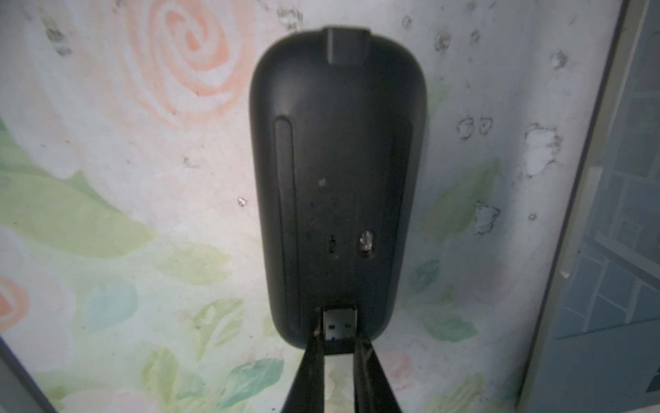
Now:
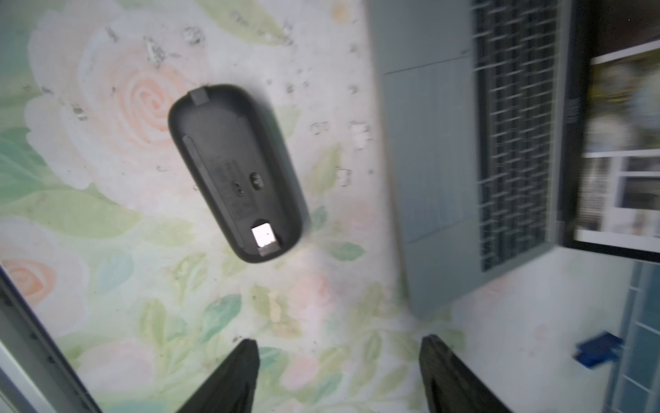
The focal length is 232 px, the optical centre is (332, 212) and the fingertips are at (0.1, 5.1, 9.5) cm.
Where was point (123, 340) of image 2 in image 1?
[119, 389]
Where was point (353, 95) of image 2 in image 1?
[556, 71]
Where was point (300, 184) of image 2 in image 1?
[411, 222]
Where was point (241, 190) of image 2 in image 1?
[335, 246]
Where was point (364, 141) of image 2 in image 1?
[542, 163]
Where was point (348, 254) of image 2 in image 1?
[451, 332]
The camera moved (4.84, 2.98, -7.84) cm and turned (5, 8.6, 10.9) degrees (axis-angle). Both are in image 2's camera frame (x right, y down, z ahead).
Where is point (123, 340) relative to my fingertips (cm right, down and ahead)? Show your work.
Same point in image 1: (119, 389)
Lens distortion: small
Corrected for the turn = (119, 389) rotated by (-5, -8.6, -10.9) degrees = (71, 511)
Shift in y = 511 - 340 = 171 px
Pixels from centre = 511 - 212 = 299 px
Depth = (focal length * move down - pixels from centre * move ahead) / shift = (232 * 2.98 - 299 * (-7.84)) / 171 = (691.36 - (-2344.16)) / 171 = 3035.52 / 171 = 17.8 cm
Right of the camera: about -16.2 cm
Down from the camera: about 9.2 cm
Offset = (right, down, depth) - fingertips = (-16.2, 9.2, 17.8) - (0.1, 5.1, 9.5) = (-16.3, 4.1, 8.3) cm
If I closed now, would that point be between the fingertips? no
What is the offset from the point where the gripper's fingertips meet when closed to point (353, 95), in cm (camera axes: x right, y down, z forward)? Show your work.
Same point in image 1: (556, 71)
Lens distortion: small
Corrected for the turn = (556, 71) rotated by (-5, -8.6, -10.9) degrees = (465, 80)
Shift in x = 465 - 353 = 112 px
Pixels from centre = 465 - 332 = 133 px
Depth = (focal length * move right - pixels from centre * move ahead) / shift = (232 * 4.84 - 133 * (-7.84)) / 112 = (1122.88 - (-1042.72)) / 112 = 2165.6 / 112 = 19.3 cm
Right of the camera: about 1.8 cm
Down from the camera: about -9.1 cm
Offset = (right, down, depth) - fingertips = (1.8, -9.1, 19.3) - (0.1, 5.1, 9.5) = (1.7, -14.2, 9.8) cm
If I closed now, would that point be between the fingertips? no
